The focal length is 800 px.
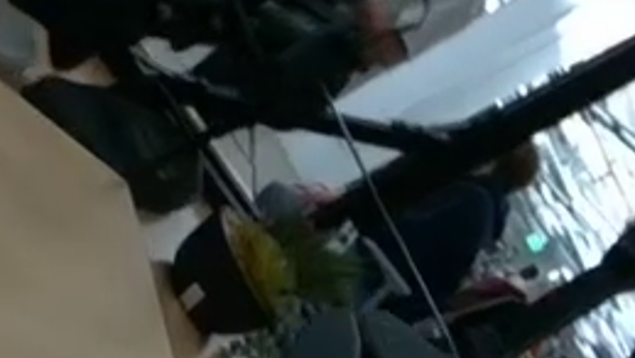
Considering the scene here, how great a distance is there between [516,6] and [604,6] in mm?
491

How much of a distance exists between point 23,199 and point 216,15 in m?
0.238

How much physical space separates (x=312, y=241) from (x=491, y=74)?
3607mm

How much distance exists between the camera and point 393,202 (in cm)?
83.8

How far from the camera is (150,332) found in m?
0.416

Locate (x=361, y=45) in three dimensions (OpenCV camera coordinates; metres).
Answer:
(0.031, -0.095, 0.573)

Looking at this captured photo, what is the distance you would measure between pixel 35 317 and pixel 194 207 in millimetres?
433

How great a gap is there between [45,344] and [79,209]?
10.7 centimetres

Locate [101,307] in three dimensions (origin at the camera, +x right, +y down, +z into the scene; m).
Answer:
(-0.105, 0.063, 0.382)

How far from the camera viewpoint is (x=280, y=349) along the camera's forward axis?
2.068ft

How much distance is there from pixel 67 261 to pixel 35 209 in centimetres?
2.9

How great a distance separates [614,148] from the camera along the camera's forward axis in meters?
4.607

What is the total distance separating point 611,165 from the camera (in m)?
4.609

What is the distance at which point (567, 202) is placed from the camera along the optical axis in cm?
451.3

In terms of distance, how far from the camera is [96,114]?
21.66 inches

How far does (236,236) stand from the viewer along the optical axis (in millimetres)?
578

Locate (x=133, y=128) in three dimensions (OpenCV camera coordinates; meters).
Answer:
(-0.141, -0.038, 0.605)

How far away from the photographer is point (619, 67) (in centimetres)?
79.5
